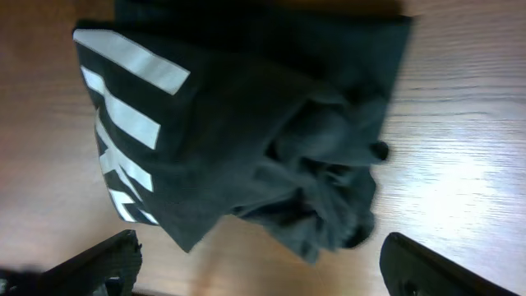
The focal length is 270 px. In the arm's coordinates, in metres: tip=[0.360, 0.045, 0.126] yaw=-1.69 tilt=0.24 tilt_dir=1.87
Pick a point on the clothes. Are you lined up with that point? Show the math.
Clothes: pixel (246, 123)
Going straight down, the gripper lands at: (289, 142)
Offset right in the image ≈ -0.026 m
Offset up in the image ≈ 0.012 m
Image right, in the arm's axes = (cos(yaw), sin(yaw)) = (cos(-1.69), sin(-1.69)) = (-0.119, -0.993)
Image up, in the arm's axes = (-sin(yaw), cos(yaw)) = (0.993, -0.119)
Move = offset right · image right + offset up · image up = -0.026 · (-0.119, -0.993) + 0.012 · (0.993, -0.119) = (0.015, 0.024) m
Target = tip + move = (0.360, 0.045) + (0.015, 0.024) = (0.375, 0.069) m
Length of the move = √(0.015² + 0.024²) = 0.028 m
Lined up (within 0.02 m)? 0.028 ≥ 0.02, so no
